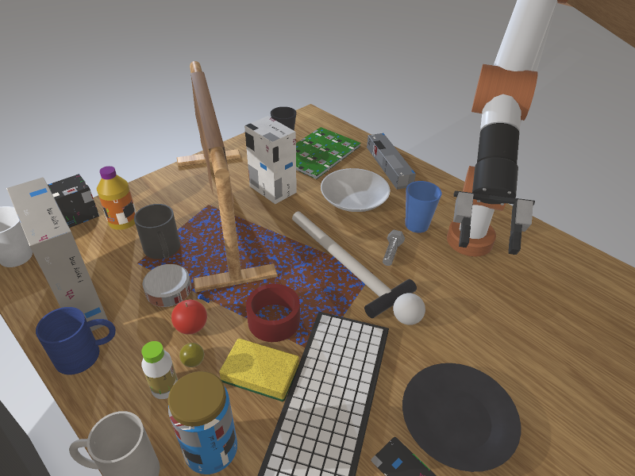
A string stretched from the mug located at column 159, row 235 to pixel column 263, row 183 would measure 0.290 m.
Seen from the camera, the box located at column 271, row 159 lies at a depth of 1.075 m.
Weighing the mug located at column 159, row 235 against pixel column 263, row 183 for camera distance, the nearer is the mug located at column 159, row 235.
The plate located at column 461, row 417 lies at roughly 0.764 m from the camera.
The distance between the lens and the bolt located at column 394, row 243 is 1.024 m.
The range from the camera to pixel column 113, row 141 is 2.592 m.
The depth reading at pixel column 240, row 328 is 0.888 m.
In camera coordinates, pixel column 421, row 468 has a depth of 0.708 m.
